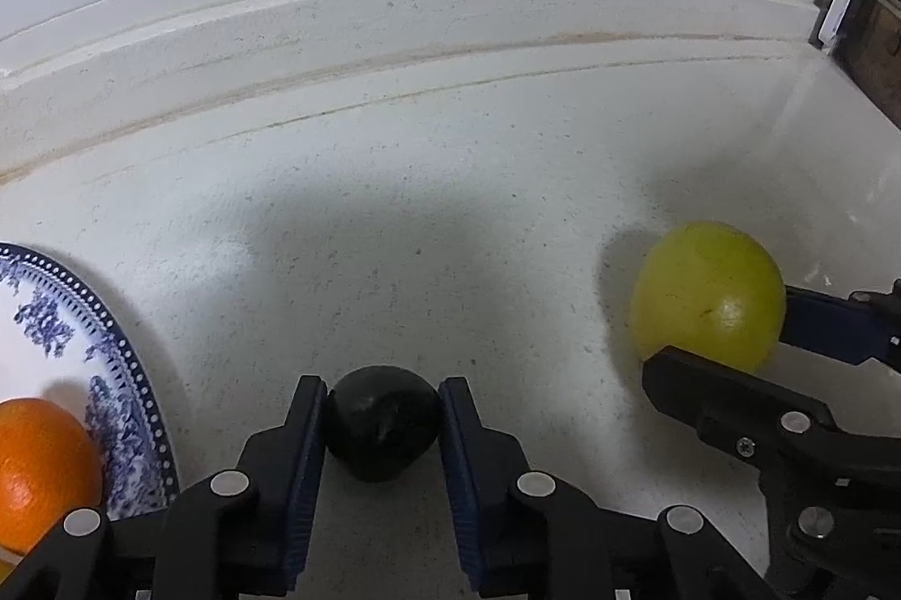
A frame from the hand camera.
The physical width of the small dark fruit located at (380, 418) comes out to 1 inch.
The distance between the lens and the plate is 5 inches.
